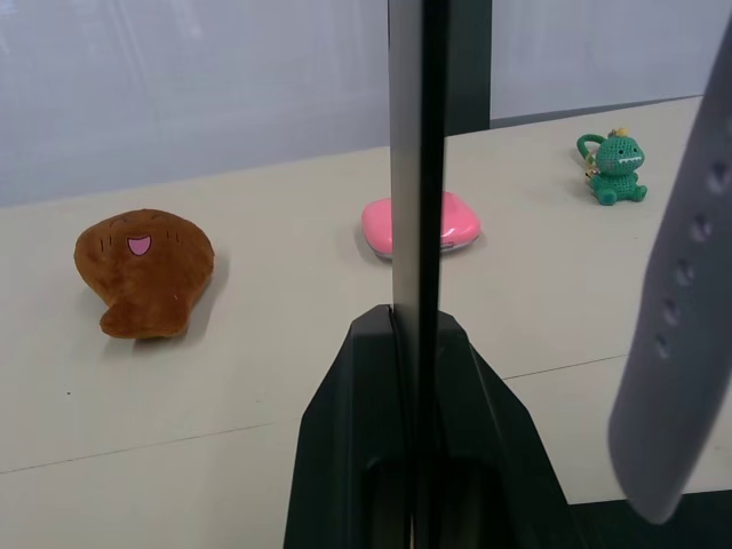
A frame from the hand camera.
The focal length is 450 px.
closest between the surface at (684, 176) and the surface at (134, 336): The surface at (684, 176)
measured depth of the surface at (134, 261): 276 millimeters
range the surface at (713, 92) to the surface at (134, 261): 287 millimeters
distance the surface at (90, 352) to the surface at (134, 336): 47 millimeters
